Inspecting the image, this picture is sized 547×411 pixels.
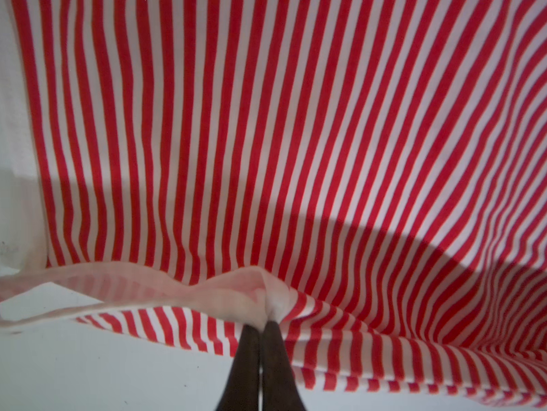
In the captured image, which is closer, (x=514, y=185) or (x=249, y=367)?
(x=249, y=367)

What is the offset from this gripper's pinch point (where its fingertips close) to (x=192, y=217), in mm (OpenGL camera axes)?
(-41, 44, -35)

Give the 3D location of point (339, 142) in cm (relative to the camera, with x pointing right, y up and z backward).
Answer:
(3.4, 3.1, -12.1)

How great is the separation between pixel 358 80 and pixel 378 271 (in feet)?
0.339

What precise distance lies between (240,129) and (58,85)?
0.089 meters

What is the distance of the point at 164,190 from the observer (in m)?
0.124

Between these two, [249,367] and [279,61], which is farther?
[279,61]

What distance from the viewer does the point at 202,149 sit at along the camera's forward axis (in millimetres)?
118

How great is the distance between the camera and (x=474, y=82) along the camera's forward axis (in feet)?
0.376

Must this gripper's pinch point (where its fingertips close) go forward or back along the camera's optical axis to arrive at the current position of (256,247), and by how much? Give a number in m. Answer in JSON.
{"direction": "forward", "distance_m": 0.042}

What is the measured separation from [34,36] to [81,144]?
0.046 metres

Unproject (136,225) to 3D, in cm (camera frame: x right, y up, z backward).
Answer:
(-8.0, -1.1, -12.9)

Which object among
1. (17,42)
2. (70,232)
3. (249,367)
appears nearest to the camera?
(249,367)

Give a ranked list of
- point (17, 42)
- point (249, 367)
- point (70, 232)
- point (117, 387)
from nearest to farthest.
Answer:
1. point (249, 367)
2. point (17, 42)
3. point (70, 232)
4. point (117, 387)

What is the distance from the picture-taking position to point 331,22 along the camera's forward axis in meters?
0.104

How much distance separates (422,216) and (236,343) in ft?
0.449

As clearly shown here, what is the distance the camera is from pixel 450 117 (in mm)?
120

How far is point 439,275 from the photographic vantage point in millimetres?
150

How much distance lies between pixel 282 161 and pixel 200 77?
5.5 cm

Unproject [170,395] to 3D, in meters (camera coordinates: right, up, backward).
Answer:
(-0.087, -0.148, -0.187)

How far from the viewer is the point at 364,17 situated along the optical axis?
0.341ft

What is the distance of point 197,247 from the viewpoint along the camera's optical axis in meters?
0.134

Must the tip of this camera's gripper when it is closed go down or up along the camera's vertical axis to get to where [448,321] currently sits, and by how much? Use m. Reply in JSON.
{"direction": "down", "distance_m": 0.021}

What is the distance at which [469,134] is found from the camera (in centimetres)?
12.2

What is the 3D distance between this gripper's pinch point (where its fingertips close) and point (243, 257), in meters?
0.050

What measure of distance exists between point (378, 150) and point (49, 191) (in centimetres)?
18.0

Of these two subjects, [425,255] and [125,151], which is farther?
[425,255]
